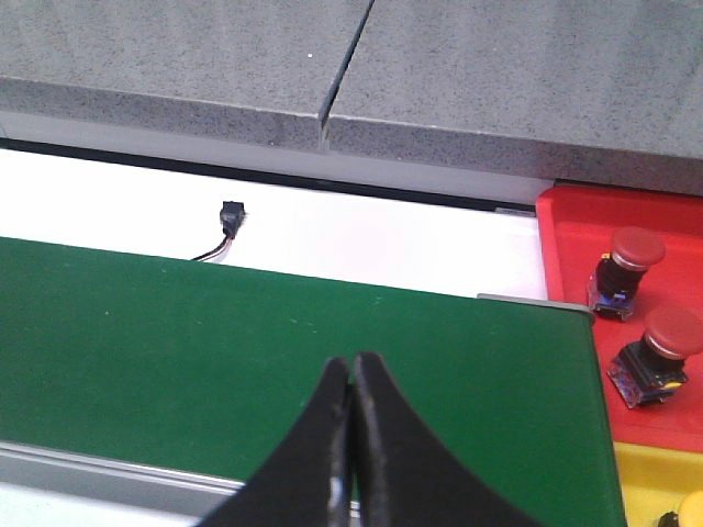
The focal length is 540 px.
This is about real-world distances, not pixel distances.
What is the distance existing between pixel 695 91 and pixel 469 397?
1.350ft

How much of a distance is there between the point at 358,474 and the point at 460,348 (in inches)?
10.43

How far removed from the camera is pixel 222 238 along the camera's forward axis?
513 mm

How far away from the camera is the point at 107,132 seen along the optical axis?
570mm

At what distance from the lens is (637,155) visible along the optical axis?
0.46 m

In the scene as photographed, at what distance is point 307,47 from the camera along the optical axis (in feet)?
1.90

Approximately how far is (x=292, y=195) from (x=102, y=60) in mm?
233

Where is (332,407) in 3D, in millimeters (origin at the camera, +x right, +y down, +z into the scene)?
(-3, 26, 91)

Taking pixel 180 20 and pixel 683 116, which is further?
pixel 180 20

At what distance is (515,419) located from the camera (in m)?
0.32

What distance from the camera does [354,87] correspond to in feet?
1.73

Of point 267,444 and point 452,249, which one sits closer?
point 267,444

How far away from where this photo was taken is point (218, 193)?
56.0cm

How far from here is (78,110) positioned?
0.54 m

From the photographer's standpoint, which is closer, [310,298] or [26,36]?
[310,298]

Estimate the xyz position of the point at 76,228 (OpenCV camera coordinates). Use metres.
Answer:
(-0.261, -0.021, 0.523)

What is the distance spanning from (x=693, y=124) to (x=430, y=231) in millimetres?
250
